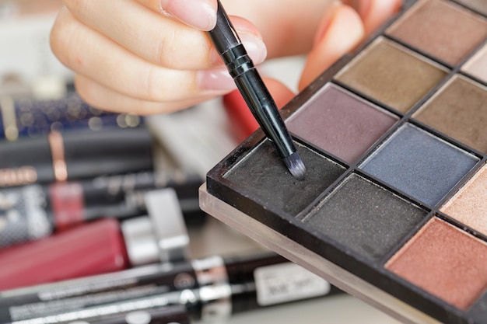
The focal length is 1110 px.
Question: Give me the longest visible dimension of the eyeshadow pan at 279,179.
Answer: 2.3 cm

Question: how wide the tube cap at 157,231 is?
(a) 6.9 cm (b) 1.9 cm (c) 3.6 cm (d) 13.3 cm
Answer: (b) 1.9 cm

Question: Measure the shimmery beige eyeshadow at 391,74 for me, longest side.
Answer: 2.3 cm

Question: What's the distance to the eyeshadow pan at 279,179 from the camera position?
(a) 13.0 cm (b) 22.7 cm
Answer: (b) 22.7 cm

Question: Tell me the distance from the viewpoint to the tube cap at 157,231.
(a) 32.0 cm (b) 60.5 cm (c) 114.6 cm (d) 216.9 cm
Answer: (a) 32.0 cm

